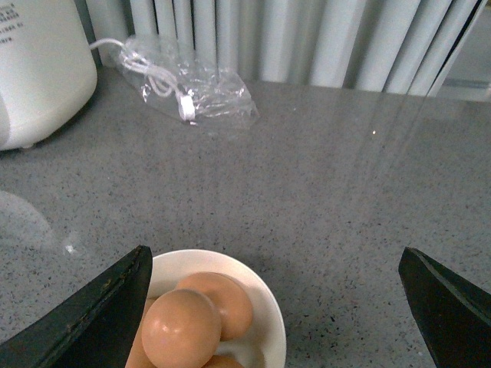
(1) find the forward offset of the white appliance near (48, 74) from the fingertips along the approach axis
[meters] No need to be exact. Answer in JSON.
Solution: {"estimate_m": 0.26}
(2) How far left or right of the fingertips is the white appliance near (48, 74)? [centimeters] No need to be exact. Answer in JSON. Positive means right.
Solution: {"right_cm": -22}
